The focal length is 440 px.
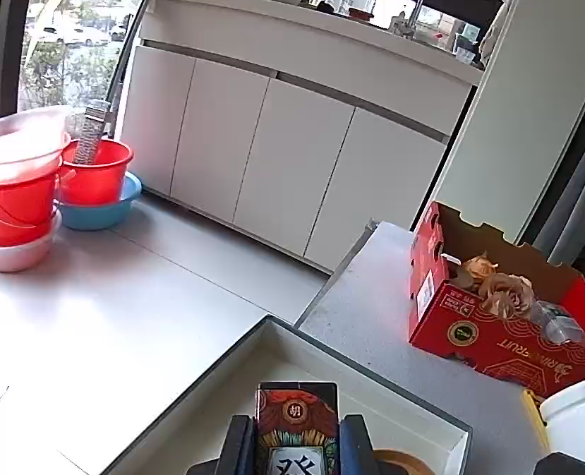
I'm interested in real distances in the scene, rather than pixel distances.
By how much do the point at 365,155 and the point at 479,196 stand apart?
36.4cm

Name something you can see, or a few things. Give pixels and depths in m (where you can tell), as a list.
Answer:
- tan ring (411, 471)
- shallow white tray (362, 379): 0.348 m

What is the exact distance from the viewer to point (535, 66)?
2.884ft

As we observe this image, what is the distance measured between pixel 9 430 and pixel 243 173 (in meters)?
1.055

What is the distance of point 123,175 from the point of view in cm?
142.2

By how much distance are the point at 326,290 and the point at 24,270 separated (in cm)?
107.1

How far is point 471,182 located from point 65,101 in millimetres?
1410

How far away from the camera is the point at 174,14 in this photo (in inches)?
52.51

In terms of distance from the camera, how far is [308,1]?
1.697 meters

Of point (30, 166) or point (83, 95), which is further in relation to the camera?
point (83, 95)

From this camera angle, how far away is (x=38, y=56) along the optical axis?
1.226m

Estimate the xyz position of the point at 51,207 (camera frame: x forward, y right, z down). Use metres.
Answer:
(1.183, -0.731, -0.119)

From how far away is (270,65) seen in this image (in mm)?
1287

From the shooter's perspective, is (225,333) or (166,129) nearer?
(225,333)

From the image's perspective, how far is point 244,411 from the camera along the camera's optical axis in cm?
31.3

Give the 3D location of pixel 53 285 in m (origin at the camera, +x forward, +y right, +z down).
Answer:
(1.130, -0.700, 0.114)

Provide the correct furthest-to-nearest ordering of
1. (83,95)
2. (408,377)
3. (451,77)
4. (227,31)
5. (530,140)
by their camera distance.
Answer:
(83,95) > (227,31) > (451,77) > (530,140) > (408,377)

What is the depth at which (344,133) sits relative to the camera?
49.99 inches
